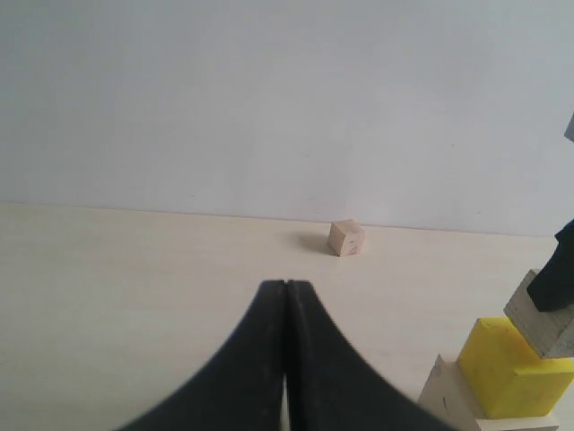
<question>Let's figure out how wide the small wood cube near 345,235 is. Give it in cm.</question>
<answer>5.6</answer>
<question>Next, the distance between the small wood cube near 345,235 and the yellow cube near 515,383. Give it in cm.</question>
<answer>34.1</answer>
<question>Of the two, the yellow cube near 515,383 and the small wood cube near 345,235, which one is farther back?</question>
<answer>small wood cube</answer>
